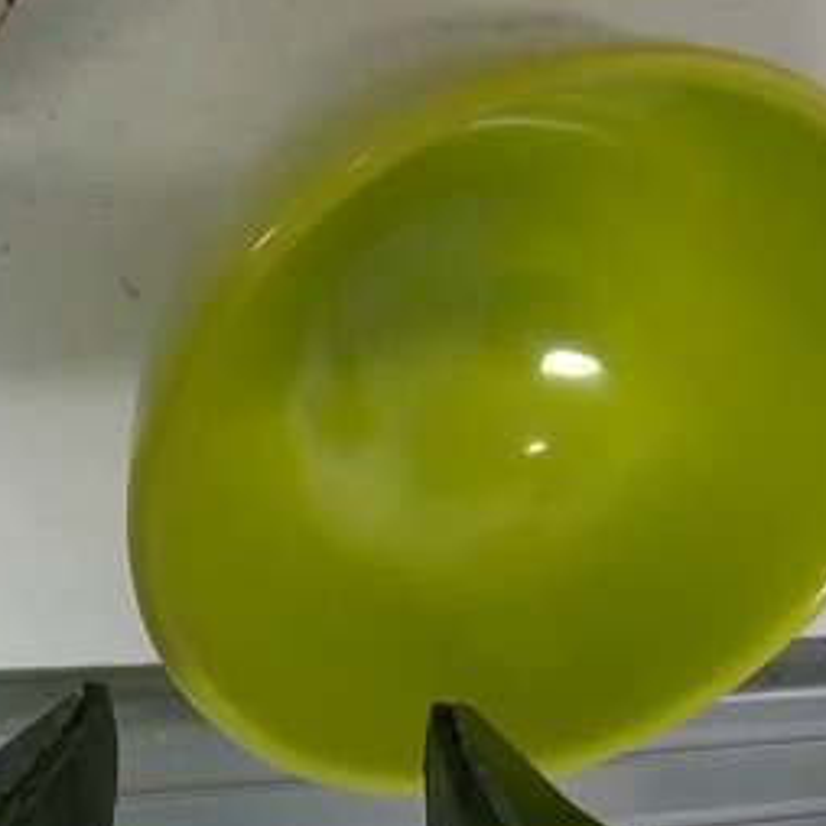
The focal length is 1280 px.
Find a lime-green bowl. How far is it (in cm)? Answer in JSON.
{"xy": [534, 424], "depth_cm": 21.1}
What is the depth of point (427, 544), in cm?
21.4
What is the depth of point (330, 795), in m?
0.28
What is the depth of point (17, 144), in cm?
17.7
